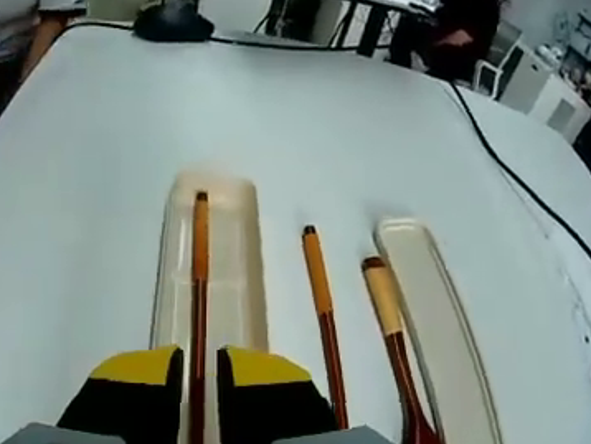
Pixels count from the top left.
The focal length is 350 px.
Q1. The surface at (142,109) and the surface at (43,207): which one is nearer to the camera?
A1. surface at (43,207)

Q2. How far does the camera sit from the surface at (382,360)? Answer in metres. No need to be exact. Leave out the unit.
A2. 0.19

Q3. Could you tell me how far apart the surface at (382,360) and the surface at (156,202) really are? Answer in metres. No need to be exact. Leave out the unit.
A3. 0.17

Q4. Which one's nearer, the surface at (53,367) or the surface at (156,202)?
A4. surface at (53,367)

Q5. Measured from the camera, is the surface at (144,172) farther than the surface at (436,443)? Reply YES or NO.
A5. YES.

Q6. how far away is the surface at (144,172) from the surface at (436,443)
Answer in metres. No need to be exact. Leave out the unit.
A6. 0.26

